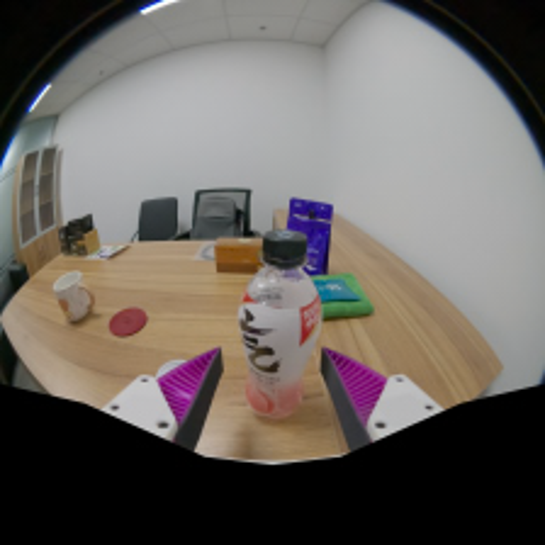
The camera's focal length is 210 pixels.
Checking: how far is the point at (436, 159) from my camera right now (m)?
0.480 m
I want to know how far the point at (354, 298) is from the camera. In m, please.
0.401 m
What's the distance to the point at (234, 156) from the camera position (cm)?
159.5 cm
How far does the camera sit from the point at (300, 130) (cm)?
153.5 cm
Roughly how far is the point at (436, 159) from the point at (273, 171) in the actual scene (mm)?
1400 mm
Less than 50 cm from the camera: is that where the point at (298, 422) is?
yes
